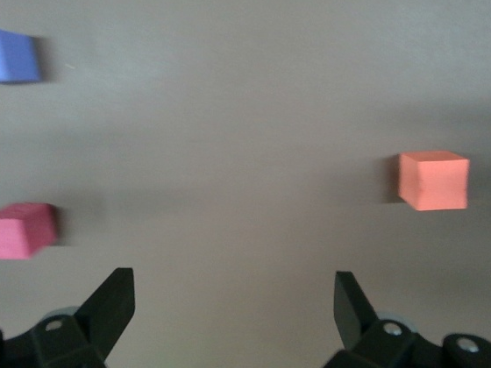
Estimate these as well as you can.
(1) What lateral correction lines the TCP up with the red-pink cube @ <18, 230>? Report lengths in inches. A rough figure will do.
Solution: 12 in to the left
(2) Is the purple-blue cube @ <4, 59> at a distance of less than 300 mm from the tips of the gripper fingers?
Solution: No
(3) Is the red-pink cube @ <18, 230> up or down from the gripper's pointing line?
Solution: Down
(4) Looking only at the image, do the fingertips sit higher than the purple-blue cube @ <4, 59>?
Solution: No
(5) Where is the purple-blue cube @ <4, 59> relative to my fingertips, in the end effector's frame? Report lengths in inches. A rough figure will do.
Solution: 12 in to the left / 6 in up / 10 in forward
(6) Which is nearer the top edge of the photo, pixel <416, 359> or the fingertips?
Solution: The fingertips
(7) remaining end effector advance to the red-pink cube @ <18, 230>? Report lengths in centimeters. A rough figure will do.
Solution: 28 cm
